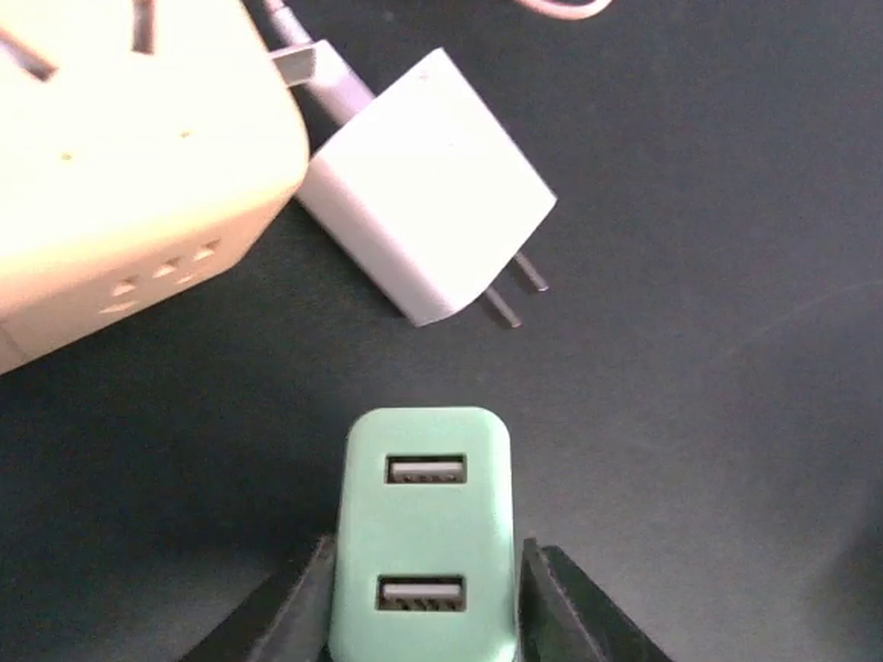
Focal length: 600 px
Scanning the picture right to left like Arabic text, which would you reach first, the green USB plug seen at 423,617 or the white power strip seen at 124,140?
the green USB plug
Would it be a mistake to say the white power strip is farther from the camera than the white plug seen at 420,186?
yes
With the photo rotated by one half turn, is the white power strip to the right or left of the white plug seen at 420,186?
right
